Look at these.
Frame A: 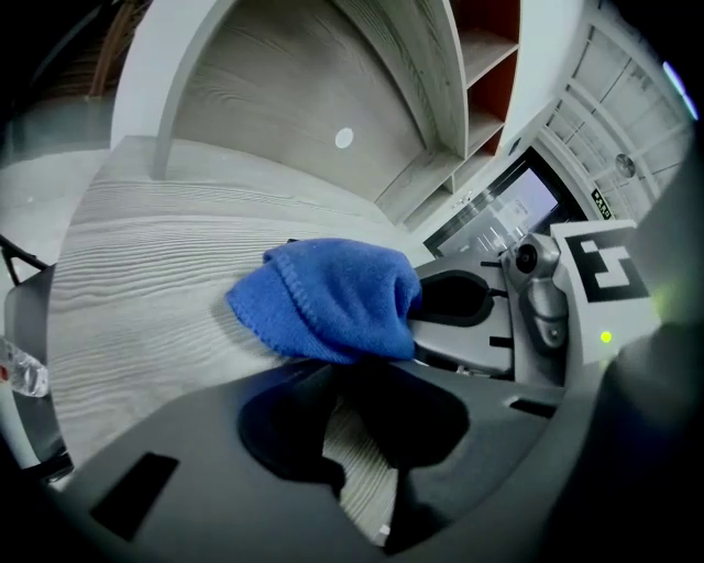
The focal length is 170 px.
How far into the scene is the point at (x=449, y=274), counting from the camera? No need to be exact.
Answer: 5 inches.
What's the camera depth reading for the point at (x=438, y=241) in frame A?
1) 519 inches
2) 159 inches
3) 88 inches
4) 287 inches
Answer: 3)
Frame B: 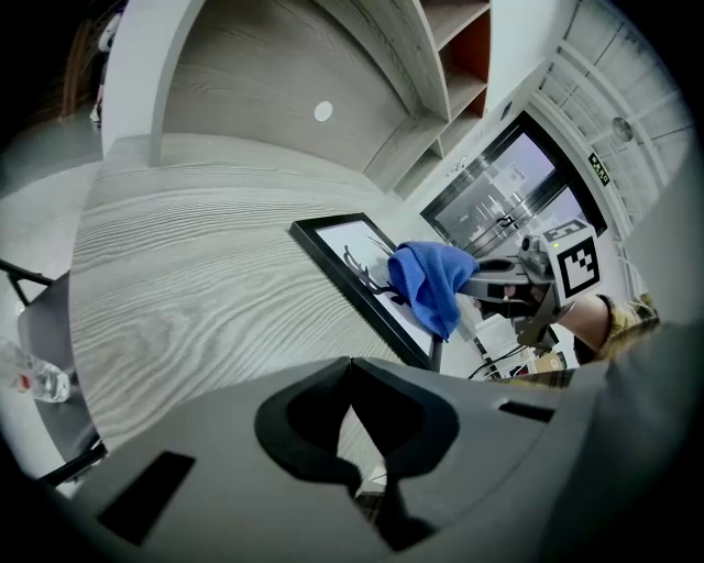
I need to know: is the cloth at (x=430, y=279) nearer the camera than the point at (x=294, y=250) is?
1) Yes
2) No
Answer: 2)
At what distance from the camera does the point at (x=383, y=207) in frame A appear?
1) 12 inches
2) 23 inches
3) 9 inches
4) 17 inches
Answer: 2)
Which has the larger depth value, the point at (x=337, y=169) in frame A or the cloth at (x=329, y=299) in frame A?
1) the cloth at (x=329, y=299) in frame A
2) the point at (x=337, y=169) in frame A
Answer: 2)
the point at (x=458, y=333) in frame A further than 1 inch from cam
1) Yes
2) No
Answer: 1)
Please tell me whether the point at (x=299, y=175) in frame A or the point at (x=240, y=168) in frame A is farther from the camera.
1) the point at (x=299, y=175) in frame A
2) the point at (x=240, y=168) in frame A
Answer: 1)
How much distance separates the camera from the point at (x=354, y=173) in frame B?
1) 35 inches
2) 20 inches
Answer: 2)
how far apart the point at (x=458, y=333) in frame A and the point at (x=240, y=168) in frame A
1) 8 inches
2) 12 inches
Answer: 2)
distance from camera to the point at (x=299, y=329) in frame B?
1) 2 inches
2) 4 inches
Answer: 2)
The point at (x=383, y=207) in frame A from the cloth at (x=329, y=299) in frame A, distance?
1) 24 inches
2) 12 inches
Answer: 1)
